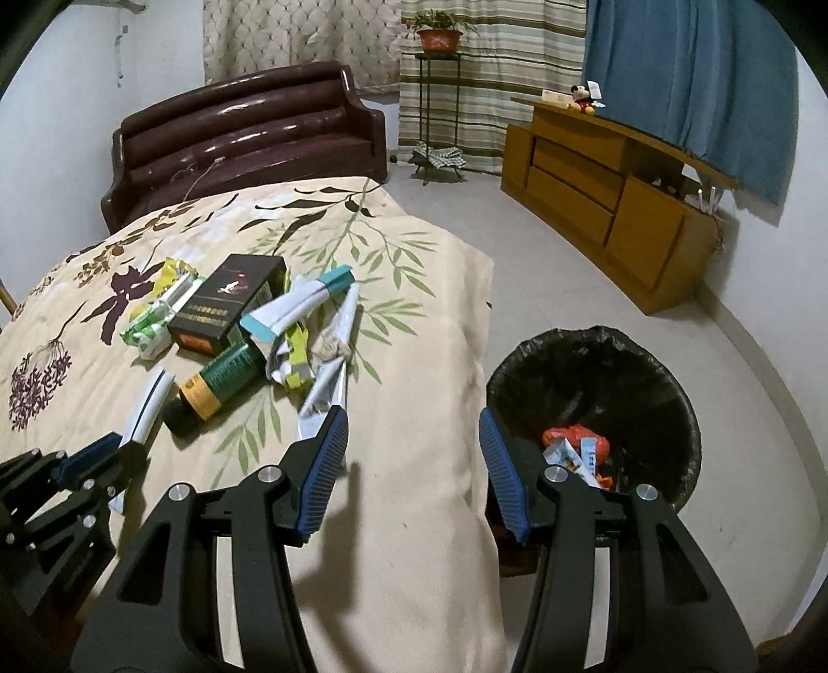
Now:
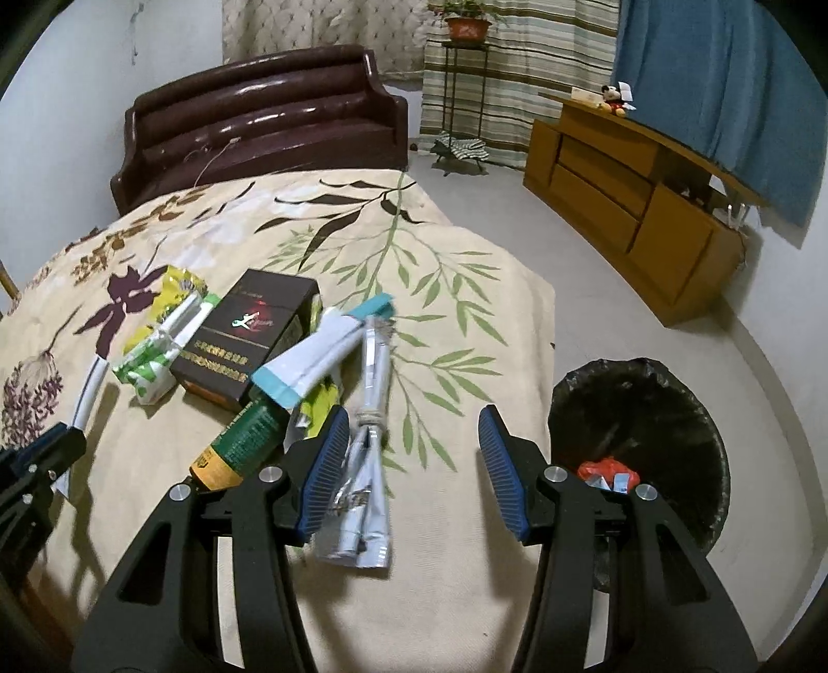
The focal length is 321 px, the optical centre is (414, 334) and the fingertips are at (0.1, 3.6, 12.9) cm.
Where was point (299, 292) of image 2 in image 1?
[270, 266]
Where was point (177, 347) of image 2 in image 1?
[174, 312]
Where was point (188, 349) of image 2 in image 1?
[182, 311]
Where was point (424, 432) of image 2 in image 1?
[360, 359]
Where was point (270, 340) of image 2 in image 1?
[246, 298]
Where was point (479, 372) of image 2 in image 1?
[406, 314]
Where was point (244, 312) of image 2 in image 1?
[226, 282]
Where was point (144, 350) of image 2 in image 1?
[146, 316]
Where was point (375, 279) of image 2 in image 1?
[332, 257]
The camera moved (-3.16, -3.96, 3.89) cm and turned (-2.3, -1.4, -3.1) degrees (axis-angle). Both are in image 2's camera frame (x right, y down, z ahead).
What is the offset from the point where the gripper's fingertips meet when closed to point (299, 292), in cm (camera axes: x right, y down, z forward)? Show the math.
Match in image 1: (270, 266)
Lens distortion: too large to triangulate
Depth by eye ≈ 17.2 cm
Right of the camera ≈ -6.5 cm
Down from the camera ≈ -2.3 cm
Offset = (right, down, depth) − fingertips = (-6.5, -2.3, 17.2) − (0.1, 3.6, 12.9) = (-6.6, -5.9, 4.3) cm
Between the fingers? no
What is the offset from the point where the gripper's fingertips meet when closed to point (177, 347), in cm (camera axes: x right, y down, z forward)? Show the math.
Match in image 1: (174, 312)
Lens distortion: too large to triangulate
Depth by eye ≈ 14.8 cm
Right of the camera ≈ -13.7 cm
Down from the camera ≈ 0.7 cm
Offset = (right, down, depth) − fingertips = (-13.7, 0.7, 14.8) − (0.1, 3.6, 12.9) = (-13.8, -2.9, 1.9) cm
Between the fingers? no
